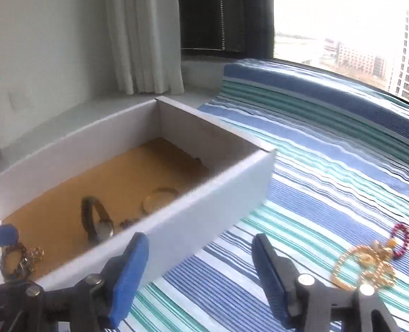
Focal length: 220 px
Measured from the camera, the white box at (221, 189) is 253 mm away.
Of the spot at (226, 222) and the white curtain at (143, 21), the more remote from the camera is the white curtain at (143, 21).
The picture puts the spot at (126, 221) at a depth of 331 mm.
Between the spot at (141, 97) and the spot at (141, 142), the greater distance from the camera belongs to the spot at (141, 97).
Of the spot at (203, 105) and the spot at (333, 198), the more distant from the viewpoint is the spot at (203, 105).
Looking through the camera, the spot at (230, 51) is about 837 mm away.
